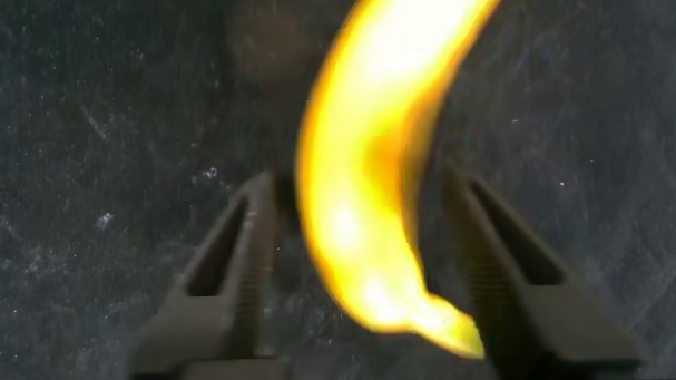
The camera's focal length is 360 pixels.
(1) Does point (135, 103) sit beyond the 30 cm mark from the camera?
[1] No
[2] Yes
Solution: [1] No
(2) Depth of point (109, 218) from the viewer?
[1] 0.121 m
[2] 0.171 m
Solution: [1] 0.121 m
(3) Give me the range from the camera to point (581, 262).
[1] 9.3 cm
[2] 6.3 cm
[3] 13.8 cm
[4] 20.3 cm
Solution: [4] 20.3 cm
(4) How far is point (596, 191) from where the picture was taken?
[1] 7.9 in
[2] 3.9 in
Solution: [1] 7.9 in
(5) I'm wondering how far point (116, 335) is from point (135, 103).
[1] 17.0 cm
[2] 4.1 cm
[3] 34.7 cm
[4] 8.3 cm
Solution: [4] 8.3 cm
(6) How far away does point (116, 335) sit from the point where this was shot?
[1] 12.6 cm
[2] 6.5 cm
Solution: [1] 12.6 cm
